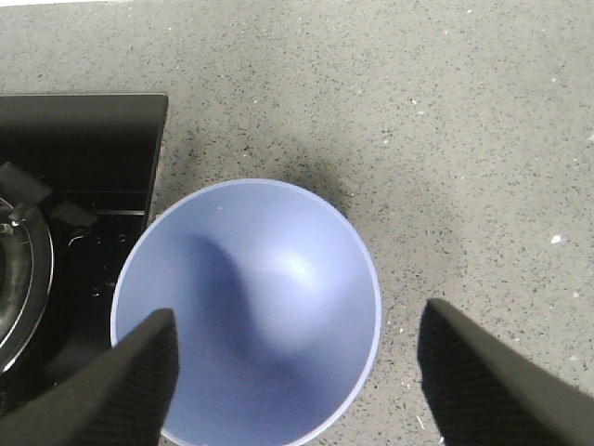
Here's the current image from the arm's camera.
How far are the tips of the gripper jaws from the light blue bowl at (246, 307)?
Options: 0.35 m | 0.20 m
0.20 m
